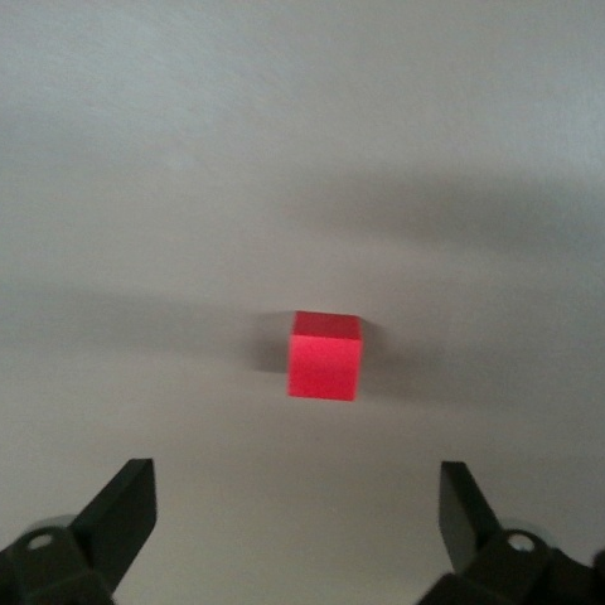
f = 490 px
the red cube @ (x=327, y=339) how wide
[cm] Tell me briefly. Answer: Close to 3.2 centimeters.
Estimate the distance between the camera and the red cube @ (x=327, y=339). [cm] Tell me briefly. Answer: Roughly 22.0 centimeters from the viewpoint.
